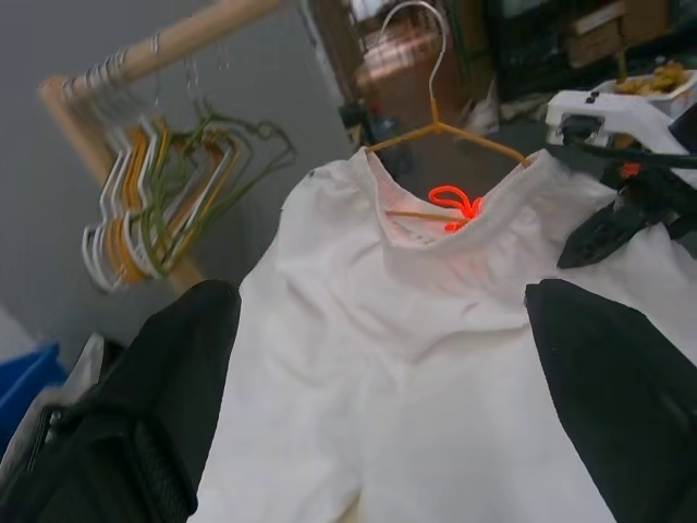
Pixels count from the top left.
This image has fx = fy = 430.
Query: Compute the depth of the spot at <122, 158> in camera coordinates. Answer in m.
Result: ~0.431 m
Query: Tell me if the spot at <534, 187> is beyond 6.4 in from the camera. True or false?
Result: true
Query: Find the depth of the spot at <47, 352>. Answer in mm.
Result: ~519 mm
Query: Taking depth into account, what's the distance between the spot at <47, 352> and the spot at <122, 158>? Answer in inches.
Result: ~10.7 in
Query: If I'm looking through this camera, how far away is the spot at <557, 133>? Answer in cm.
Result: ~29.4 cm
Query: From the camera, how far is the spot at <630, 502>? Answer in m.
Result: ~0.066 m
